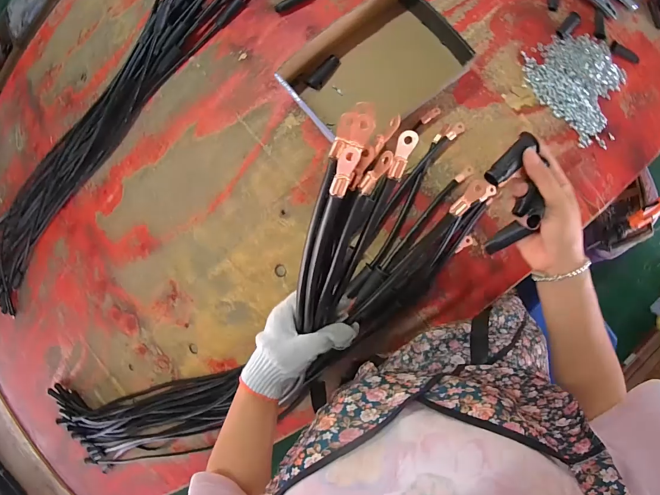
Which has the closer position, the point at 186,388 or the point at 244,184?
the point at 244,184

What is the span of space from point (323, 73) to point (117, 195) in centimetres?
44.7

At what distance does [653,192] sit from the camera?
0.698 m

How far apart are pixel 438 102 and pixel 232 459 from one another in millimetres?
559

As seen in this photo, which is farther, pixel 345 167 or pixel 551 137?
pixel 551 137

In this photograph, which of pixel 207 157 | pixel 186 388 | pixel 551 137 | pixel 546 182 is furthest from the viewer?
pixel 186 388

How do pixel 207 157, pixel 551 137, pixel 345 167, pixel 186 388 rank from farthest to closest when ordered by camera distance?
1. pixel 186 388
2. pixel 207 157
3. pixel 551 137
4. pixel 345 167

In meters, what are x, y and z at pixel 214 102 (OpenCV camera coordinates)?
(-0.197, -0.245, 0.561)

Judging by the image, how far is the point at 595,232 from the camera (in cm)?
71.9

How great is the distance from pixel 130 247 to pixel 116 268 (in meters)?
0.065

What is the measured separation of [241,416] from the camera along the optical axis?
37.3cm

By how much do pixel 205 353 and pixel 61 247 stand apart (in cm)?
44.2

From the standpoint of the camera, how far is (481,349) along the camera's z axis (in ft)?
1.306

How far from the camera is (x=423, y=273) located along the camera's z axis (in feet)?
1.719

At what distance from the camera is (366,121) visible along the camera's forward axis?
238 mm

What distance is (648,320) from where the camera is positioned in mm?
1230

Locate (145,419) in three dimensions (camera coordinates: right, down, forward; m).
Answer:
(-0.413, 0.372, 0.664)

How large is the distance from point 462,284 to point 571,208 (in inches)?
10.61

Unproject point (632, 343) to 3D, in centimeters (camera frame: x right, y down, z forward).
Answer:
(160.8, 50.5, 139.8)

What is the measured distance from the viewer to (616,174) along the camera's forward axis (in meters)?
0.461

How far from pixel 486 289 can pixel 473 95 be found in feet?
1.000

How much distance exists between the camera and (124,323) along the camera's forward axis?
2.167ft
